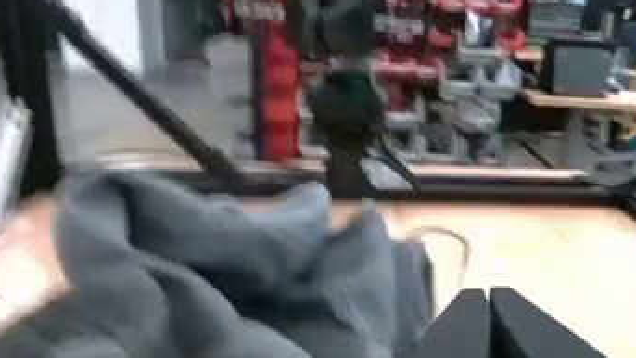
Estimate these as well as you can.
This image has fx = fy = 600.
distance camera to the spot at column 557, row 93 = 234 centimeters.
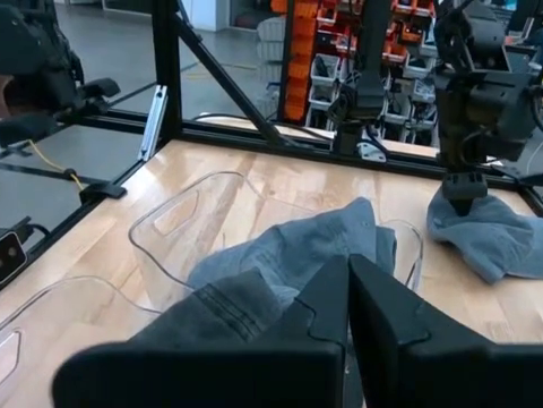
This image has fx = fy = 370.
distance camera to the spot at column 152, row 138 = 71 centimeters.
